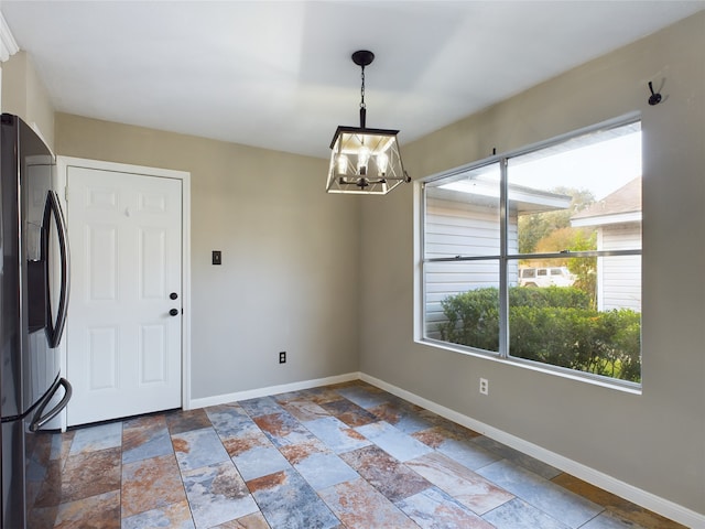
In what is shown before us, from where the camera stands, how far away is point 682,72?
1.90 meters

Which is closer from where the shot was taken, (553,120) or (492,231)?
(553,120)

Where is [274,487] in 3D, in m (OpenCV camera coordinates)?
(-0.44, 1.26, 2.21)

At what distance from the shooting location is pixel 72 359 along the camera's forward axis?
3.03m

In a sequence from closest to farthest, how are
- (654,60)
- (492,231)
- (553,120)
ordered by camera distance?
(654,60) < (553,120) < (492,231)

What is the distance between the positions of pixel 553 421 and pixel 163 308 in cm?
308

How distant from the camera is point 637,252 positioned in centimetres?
211

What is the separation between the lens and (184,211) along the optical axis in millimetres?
3412

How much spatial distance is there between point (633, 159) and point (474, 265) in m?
1.25

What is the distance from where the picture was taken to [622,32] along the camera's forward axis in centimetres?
201

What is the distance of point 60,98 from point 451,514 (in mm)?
3594

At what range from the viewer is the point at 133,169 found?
3.21 m

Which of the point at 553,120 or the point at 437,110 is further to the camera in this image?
the point at 437,110

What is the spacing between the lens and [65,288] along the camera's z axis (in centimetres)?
172

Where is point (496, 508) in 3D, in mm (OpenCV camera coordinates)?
(738, 1252, 2004)

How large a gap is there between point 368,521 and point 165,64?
2.73 m

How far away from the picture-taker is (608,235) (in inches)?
88.6

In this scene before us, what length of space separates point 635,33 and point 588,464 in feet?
7.72

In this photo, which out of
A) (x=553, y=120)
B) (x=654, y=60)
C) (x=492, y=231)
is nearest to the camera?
(x=654, y=60)

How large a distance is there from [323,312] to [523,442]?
222cm

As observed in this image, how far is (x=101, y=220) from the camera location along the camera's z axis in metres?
3.12

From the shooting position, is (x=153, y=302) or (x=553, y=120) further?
(x=153, y=302)

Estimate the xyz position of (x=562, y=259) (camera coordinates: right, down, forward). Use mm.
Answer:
(1335, -32, 2484)
